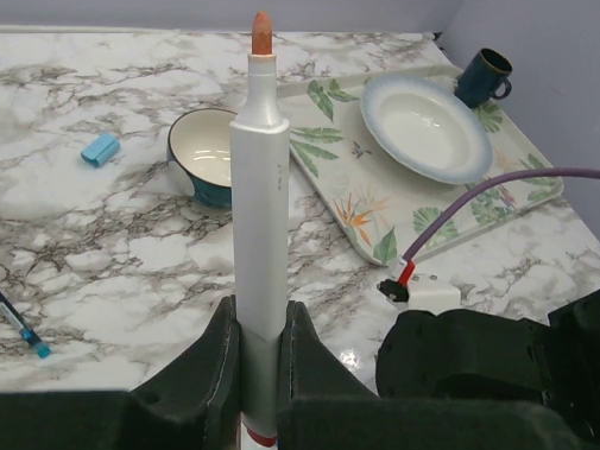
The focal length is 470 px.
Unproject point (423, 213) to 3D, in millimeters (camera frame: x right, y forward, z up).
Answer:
(164, 626, 15)

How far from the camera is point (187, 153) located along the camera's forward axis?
505 mm

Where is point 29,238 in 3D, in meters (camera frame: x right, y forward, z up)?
(-0.255, 0.429, -0.012)

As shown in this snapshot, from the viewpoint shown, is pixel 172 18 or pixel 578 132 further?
pixel 578 132

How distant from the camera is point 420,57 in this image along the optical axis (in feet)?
2.885

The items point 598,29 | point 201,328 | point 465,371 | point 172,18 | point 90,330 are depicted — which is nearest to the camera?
point 465,371

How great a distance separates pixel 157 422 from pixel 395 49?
91.0 cm

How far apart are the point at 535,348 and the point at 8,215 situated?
0.451m

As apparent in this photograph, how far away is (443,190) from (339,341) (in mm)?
298

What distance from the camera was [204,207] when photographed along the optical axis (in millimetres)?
518

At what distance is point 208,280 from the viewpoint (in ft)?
1.532

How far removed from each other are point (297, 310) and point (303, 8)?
74.4 centimetres

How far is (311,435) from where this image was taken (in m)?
0.032

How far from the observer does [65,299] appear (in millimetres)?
407

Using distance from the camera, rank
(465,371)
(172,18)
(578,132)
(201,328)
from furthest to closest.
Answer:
(578,132)
(172,18)
(201,328)
(465,371)

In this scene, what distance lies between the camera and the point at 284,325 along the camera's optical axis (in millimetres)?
116

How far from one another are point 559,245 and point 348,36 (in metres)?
0.491

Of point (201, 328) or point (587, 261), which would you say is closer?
point (201, 328)

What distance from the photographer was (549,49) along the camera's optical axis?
81.2cm

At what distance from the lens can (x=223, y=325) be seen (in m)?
0.113

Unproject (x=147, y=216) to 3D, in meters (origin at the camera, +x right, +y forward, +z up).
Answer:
(-0.160, 0.486, 0.008)

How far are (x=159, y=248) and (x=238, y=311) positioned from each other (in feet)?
1.240

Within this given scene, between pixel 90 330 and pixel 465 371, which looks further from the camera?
pixel 90 330
